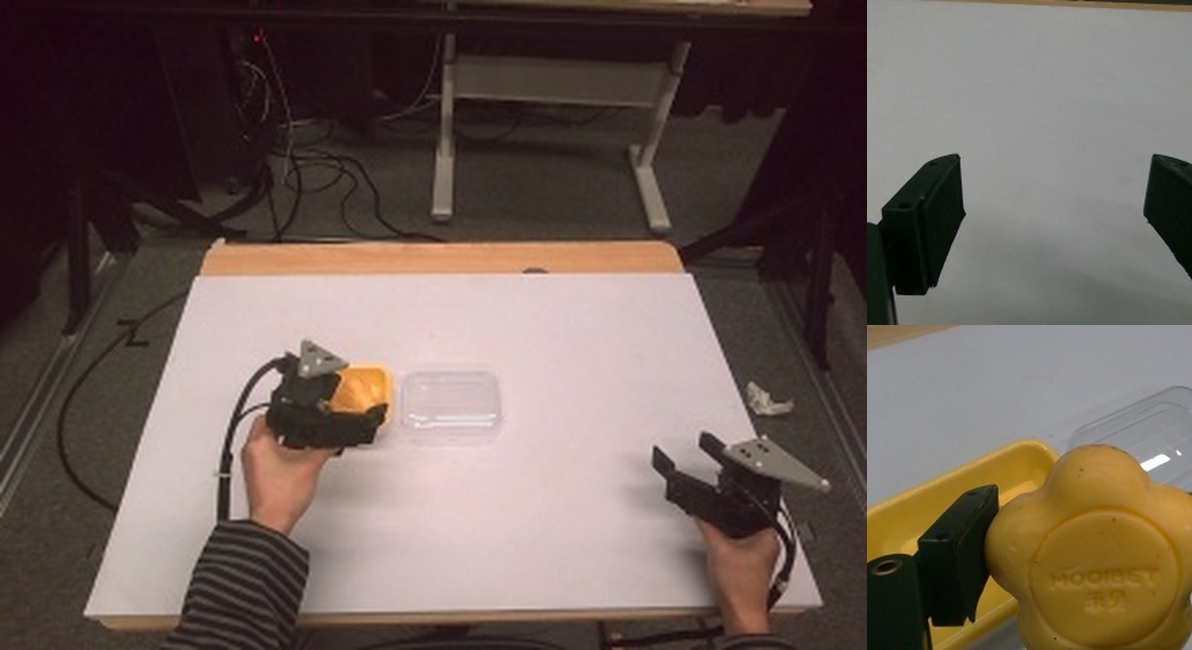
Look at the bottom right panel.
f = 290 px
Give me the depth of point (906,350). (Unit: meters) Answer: 0.309
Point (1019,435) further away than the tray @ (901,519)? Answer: Yes
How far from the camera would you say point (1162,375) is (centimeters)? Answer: 27.8
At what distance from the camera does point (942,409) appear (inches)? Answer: 10.4
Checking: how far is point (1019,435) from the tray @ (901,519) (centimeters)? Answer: 11.0
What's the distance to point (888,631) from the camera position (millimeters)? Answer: 51
